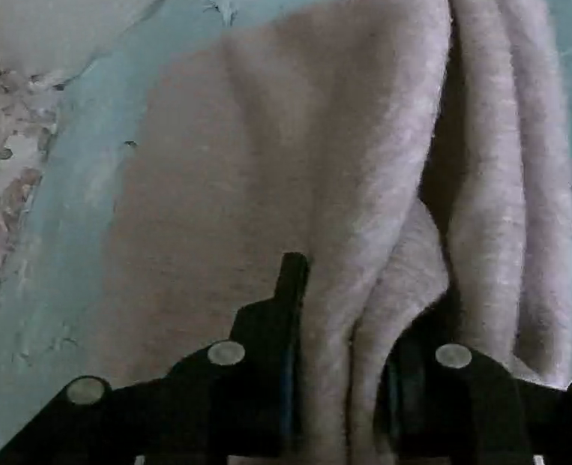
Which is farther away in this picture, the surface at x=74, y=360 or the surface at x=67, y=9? the surface at x=67, y=9
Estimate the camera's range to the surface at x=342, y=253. 10.0 centimeters
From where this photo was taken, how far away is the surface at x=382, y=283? 9.7 centimeters
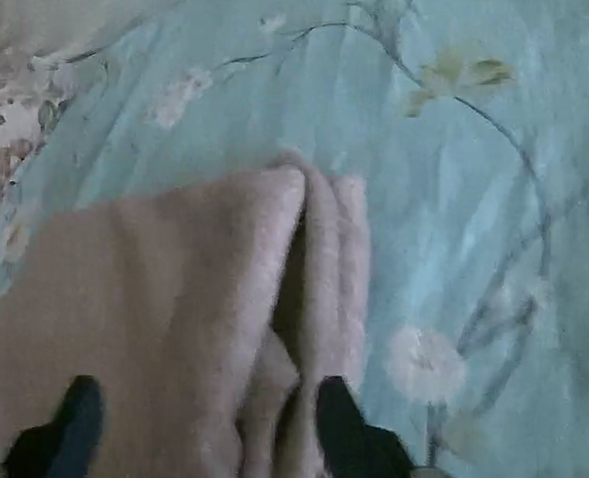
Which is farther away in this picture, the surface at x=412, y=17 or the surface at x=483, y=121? the surface at x=412, y=17
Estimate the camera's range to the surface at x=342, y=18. 32.2 centimeters
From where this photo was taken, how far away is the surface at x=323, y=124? 28.4 centimeters
